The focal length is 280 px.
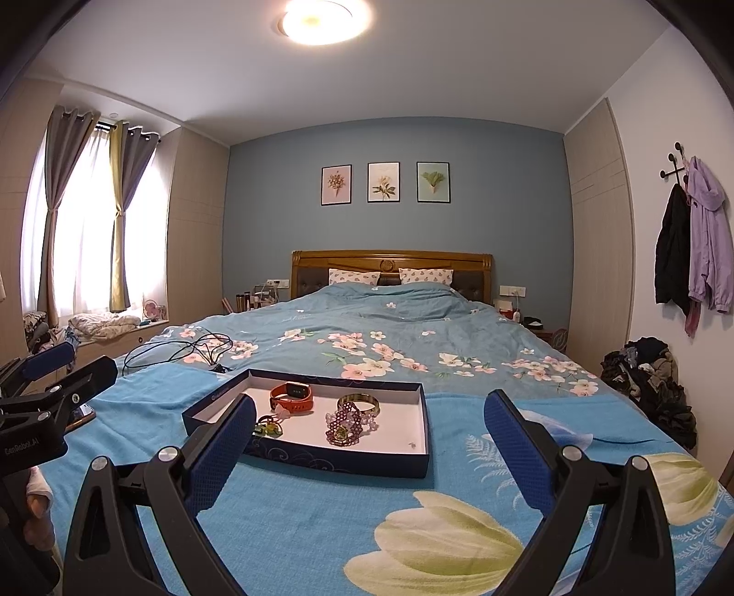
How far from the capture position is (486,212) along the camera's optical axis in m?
2.226

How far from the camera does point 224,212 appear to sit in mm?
2726

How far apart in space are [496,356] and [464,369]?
0.684 ft

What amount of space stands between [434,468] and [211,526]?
231mm

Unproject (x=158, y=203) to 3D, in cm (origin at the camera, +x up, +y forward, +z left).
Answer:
(107.5, 195.2, 198.6)

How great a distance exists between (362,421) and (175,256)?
2626mm

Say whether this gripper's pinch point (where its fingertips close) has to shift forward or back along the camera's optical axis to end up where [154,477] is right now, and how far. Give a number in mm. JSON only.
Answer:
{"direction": "back", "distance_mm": 81}

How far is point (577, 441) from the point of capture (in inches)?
10.30

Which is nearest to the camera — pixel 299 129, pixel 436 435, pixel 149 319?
pixel 436 435

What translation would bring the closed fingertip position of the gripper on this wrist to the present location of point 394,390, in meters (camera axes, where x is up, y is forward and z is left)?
(-0.079, 0.302, -0.039)

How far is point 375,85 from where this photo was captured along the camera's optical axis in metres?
1.691

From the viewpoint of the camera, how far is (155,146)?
5.953ft

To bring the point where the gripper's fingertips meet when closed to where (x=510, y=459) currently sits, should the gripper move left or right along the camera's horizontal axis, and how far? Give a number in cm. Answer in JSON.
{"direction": "right", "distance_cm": 4.8}

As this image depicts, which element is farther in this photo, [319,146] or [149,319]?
[319,146]

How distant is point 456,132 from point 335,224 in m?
1.483

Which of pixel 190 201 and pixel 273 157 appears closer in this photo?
pixel 190 201

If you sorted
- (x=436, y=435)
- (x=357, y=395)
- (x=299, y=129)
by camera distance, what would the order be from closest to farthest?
1. (x=436, y=435)
2. (x=357, y=395)
3. (x=299, y=129)

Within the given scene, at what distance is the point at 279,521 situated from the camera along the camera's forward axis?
186 mm

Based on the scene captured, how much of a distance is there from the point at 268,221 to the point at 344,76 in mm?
1619

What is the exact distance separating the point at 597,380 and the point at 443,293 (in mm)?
1452

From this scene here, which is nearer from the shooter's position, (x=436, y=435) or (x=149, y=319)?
(x=436, y=435)

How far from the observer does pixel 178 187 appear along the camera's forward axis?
6.564 feet

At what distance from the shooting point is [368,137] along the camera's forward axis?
7.583 ft

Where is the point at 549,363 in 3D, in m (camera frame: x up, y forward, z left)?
(-0.160, 0.821, -0.626)

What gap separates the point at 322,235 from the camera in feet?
8.392

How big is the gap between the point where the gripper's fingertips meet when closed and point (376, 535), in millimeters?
149

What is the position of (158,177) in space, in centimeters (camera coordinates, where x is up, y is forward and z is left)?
(136.4, 191.5, 203.8)
